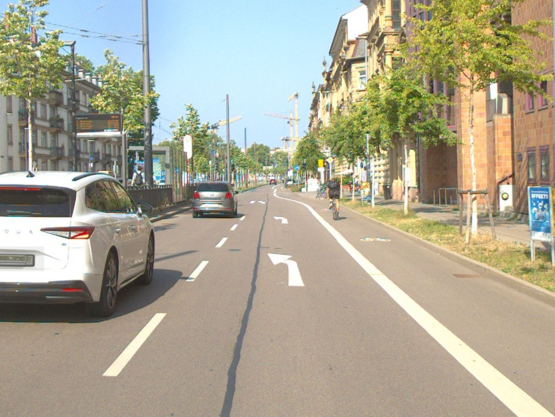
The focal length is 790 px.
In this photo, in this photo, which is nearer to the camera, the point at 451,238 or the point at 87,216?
the point at 87,216

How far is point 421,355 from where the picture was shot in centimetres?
724

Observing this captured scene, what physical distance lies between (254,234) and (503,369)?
15745 mm

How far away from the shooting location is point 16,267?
746 cm

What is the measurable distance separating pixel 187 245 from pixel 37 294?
11200mm

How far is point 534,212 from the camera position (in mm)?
13769

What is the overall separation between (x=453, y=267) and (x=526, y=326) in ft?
19.3

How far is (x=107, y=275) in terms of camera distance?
879 centimetres

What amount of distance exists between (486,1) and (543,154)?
6.12m

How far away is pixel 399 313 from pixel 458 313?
2.27 ft

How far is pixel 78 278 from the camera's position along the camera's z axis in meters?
7.66

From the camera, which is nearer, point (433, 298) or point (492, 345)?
point (492, 345)

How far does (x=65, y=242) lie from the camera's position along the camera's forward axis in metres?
7.58

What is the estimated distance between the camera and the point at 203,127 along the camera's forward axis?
50217 millimetres

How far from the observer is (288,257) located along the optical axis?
1589 cm

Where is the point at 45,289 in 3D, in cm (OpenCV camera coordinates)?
(-221, 73, 748)

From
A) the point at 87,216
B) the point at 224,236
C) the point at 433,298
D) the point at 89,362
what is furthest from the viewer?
the point at 224,236

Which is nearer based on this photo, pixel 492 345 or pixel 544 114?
pixel 492 345

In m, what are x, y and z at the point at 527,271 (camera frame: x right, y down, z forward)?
(4.00, 0.95, 12.71)

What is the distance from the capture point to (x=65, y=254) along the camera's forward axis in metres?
7.59

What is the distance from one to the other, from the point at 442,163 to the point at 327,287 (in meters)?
30.5

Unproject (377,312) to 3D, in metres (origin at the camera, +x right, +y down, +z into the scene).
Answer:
(1.19, 1.18, 9.39)

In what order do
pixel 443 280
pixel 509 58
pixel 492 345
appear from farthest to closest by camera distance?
pixel 509 58 → pixel 443 280 → pixel 492 345
